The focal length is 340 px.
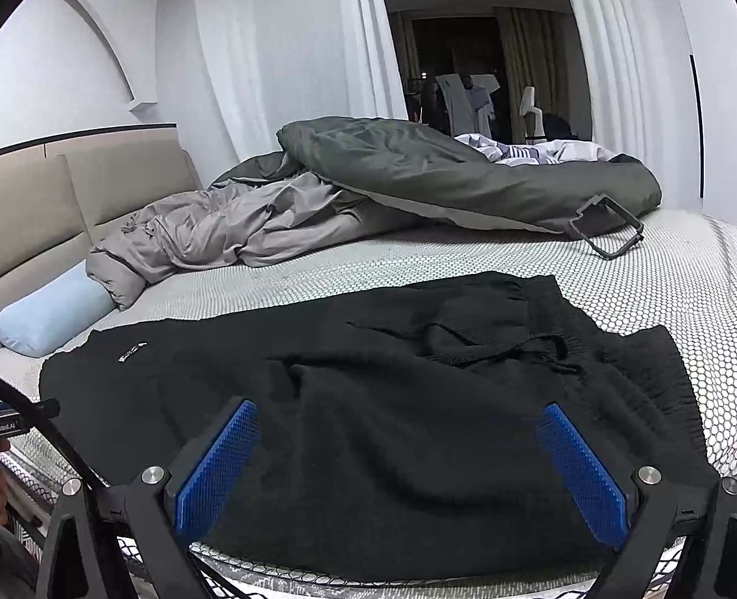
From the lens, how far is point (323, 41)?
5.143ft

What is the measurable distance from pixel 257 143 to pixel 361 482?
215.6 centimetres

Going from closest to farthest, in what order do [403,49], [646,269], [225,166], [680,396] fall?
[680,396]
[646,269]
[225,166]
[403,49]

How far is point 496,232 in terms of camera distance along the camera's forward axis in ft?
2.32

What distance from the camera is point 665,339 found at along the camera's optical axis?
0.559ft

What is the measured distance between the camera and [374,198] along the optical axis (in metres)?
0.77

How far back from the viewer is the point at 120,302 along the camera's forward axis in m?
0.83

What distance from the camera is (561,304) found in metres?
0.32

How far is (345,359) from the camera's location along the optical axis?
0.823 ft

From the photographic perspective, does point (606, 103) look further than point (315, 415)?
Yes

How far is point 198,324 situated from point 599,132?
2321 millimetres

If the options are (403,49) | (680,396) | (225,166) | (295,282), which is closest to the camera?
(680,396)

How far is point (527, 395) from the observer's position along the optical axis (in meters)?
0.19

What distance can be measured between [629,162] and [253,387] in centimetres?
100.9

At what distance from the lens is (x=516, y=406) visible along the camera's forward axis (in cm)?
17.4

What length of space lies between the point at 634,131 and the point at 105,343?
2.57 metres

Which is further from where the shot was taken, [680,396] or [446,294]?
[446,294]

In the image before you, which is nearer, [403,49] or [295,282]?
[295,282]

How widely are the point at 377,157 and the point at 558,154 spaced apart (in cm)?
95.2

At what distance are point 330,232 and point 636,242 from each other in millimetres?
688

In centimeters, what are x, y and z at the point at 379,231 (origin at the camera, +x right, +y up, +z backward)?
(2.7, 17.4, -85.8)

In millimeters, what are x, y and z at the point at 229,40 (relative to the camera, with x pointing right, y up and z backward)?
(-944, 1678, -1606)

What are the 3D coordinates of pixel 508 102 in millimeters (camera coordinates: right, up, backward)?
(1735, 2550, -3578)
